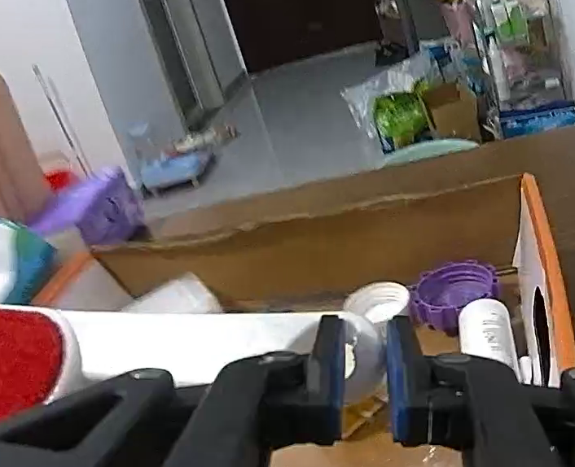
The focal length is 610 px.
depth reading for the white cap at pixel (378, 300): 0.370 metres
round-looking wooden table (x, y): round-looking wooden table not visible
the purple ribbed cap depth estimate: 0.344 metres
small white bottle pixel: (488, 329)
